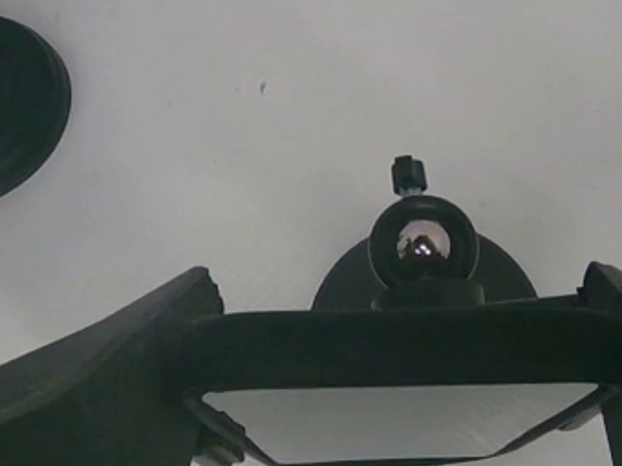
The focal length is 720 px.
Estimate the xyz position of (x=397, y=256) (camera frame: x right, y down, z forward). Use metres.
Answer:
(0.021, 0.006, 0.169)

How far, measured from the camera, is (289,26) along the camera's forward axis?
1.307 ft

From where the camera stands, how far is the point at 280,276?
35.5cm

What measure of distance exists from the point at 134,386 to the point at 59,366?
15mm

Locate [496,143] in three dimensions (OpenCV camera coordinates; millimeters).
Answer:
(96, -46, 360)

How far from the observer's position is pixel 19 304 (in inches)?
14.60

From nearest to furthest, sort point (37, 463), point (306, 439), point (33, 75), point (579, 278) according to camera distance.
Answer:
point (37, 463)
point (306, 439)
point (579, 278)
point (33, 75)

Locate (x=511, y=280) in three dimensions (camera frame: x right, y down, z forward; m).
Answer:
(0.094, 0.022, 0.327)

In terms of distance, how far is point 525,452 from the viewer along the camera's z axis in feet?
1.031

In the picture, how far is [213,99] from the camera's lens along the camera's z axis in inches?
15.38

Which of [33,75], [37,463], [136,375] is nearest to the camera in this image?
[37,463]

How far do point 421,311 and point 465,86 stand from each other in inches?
11.27

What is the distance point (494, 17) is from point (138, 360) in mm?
330

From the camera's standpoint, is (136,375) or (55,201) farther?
(55,201)

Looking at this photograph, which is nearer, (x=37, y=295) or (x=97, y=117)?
(x=37, y=295)

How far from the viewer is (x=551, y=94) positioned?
36.4cm

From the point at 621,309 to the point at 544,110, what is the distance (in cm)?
26.4

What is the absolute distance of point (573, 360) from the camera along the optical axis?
0.106 meters

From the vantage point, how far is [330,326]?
4.30 inches

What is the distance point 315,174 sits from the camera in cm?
36.9

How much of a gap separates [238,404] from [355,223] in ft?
0.795

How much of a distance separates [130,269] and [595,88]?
257mm

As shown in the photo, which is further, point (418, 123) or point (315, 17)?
point (315, 17)
